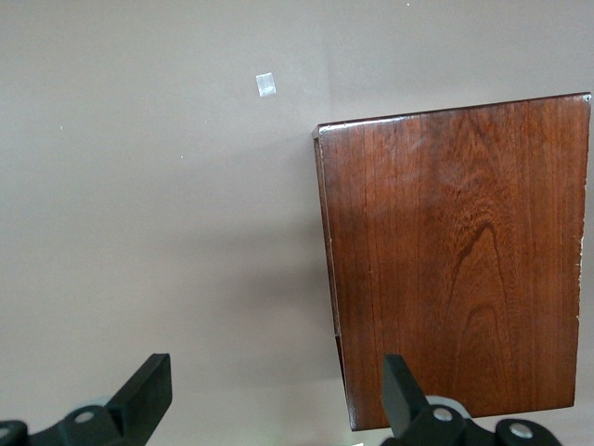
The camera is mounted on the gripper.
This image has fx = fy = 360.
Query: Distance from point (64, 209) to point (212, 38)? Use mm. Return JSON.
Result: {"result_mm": 347}
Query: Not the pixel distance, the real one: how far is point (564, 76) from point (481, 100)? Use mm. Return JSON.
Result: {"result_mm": 123}
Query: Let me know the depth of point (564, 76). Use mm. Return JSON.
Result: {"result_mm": 522}
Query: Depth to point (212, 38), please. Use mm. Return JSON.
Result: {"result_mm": 508}
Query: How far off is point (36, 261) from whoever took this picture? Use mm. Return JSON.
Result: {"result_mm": 578}
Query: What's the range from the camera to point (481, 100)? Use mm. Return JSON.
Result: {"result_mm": 529}
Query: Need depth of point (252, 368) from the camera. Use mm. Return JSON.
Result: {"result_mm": 621}
